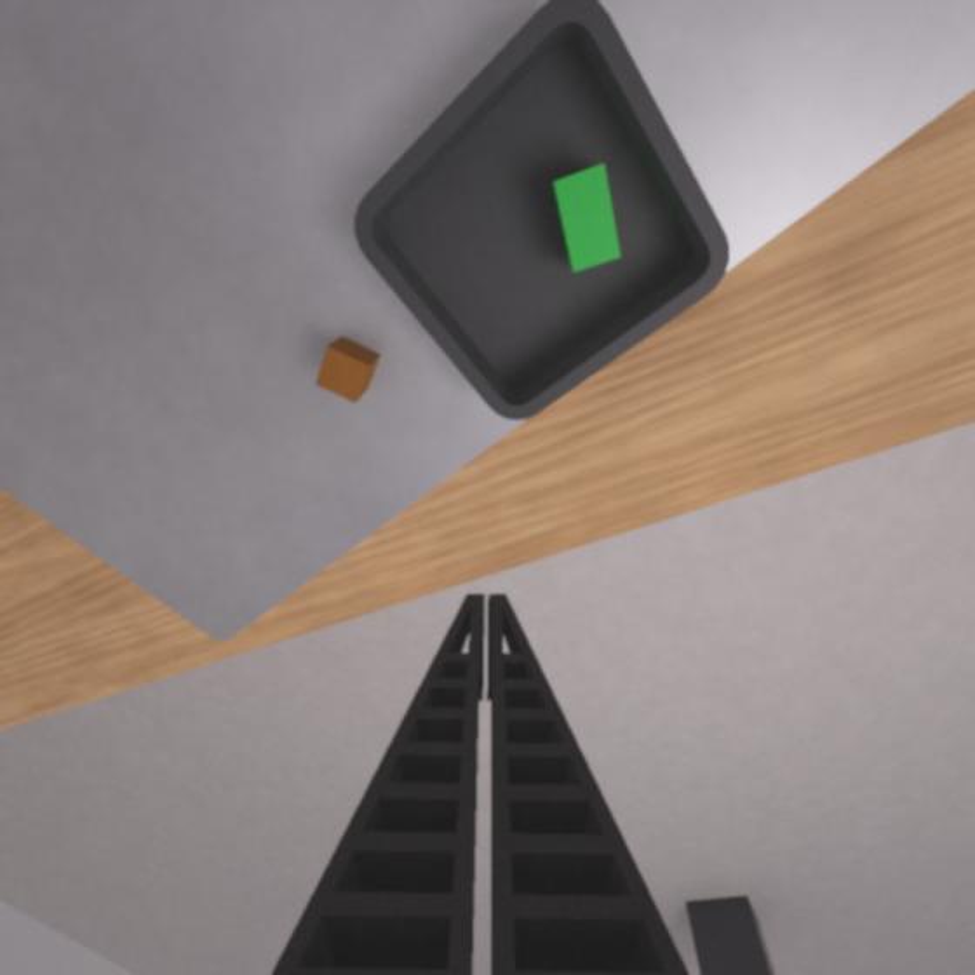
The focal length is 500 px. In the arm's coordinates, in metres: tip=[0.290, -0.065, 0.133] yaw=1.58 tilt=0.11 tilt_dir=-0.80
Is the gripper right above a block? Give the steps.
Block: pixel (347, 368)
Spot straight below the gripper: (510, 416)
Error right in the picture ≈ -0.081 m
Error up in the picture ≈ 0.030 m
Picture right, in the arm's axes = (cos(yaw), sin(yaw)) = (cos(1.58), sin(1.58)) = (-0.009, 1.000)
Picture up, in the arm's axes = (-sin(yaw), cos(yaw)) = (-1.000, -0.009)
Move = error right × picture right + error up × picture up = -0.081 × (-0.009, 1.000) + 0.030 × (-1.000, -0.009) = (-0.029, -0.081) m
New position = tip + move = (0.290, -0.065) + (-0.029, -0.081) = (0.261, -0.146) m
Length of the move = √((-0.029)² + (-0.081)²) = 0.086 m
Lined up (within 0.02 m)? 0.086 ≥ 0.02, so no
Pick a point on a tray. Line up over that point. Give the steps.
Tray: pixel (502, 223)
Spot straight below the gripper: (510, 416)
Error right in the picture ≈ -0.007 m
Error up in the picture ≈ 0.093 m
Picture right, in the arm's axes = (cos(yaw), sin(yaw)) = (cos(1.58), sin(1.58)) = (-0.009, 1.000)
Picture up, in the arm's axes = (-sin(yaw), cos(yaw)) = (-1.000, -0.009)
Move = error right × picture right + error up × picture up = -0.007 × (-0.009, 1.000) + 0.093 × (-1.000, -0.009) = (-0.093, -0.008) m
New position = tip + move = (0.290, -0.065) + (-0.093, -0.008) = (0.197, -0.073) m
Length of the move = √((-0.093)² + (-0.008)²) = 0.093 m
Lined up already (within 0.02 m)? 0.093 ≥ 0.02, so no
